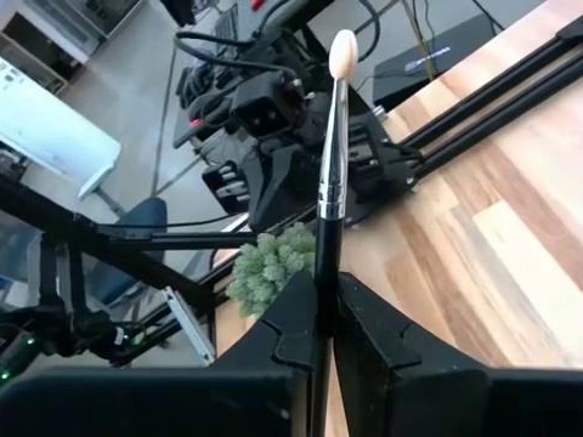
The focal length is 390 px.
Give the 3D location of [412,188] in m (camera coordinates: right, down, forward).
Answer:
(0.181, -0.045, 0.592)

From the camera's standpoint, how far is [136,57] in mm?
5246

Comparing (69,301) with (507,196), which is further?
(69,301)

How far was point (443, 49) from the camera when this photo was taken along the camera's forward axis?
1587 millimetres

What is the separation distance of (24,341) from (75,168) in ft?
11.729

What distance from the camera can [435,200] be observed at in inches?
21.92

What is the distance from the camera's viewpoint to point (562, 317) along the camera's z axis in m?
0.391

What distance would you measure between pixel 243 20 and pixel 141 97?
4509 millimetres

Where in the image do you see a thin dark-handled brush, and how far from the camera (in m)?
(329, 182), 0.094 m

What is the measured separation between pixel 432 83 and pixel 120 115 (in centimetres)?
527.9

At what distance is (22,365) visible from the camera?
2.150 ft

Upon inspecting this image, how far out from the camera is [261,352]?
0.205ft

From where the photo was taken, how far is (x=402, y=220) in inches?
22.62

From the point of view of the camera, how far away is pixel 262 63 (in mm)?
394

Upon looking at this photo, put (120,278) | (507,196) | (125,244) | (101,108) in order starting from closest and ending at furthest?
(507,196), (125,244), (120,278), (101,108)

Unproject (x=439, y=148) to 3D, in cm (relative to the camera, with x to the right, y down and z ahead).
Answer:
(21.7, -10.3, 58.3)

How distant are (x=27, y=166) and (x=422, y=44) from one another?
4.424 m

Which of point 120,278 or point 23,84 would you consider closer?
point 120,278
